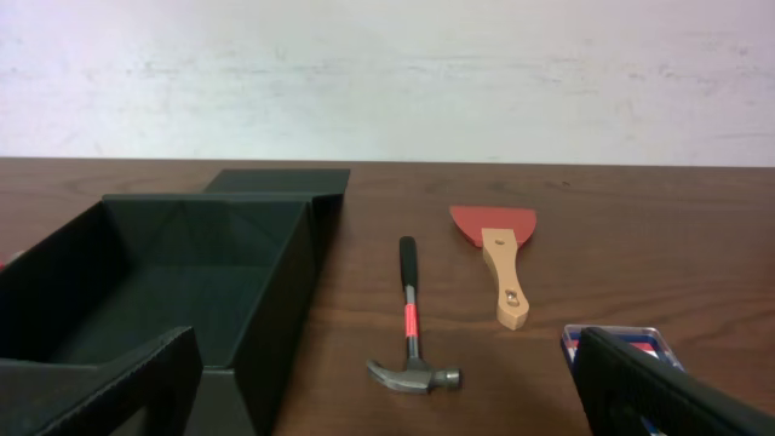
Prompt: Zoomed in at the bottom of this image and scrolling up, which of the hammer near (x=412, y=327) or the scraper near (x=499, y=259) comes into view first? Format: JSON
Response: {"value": "the hammer"}

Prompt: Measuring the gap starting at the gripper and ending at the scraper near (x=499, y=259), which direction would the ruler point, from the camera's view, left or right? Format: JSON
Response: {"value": "right"}

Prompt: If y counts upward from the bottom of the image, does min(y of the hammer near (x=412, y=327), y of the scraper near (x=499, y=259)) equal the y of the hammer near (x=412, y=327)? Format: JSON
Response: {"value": "yes"}

